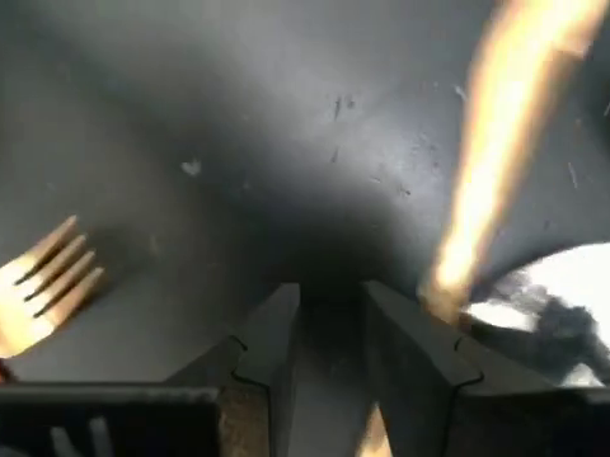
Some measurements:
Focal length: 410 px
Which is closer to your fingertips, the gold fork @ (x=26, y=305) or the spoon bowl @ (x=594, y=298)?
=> the spoon bowl
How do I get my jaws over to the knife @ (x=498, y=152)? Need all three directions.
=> right: 4.4 cm, up: 3.7 cm and forward: 1.3 cm
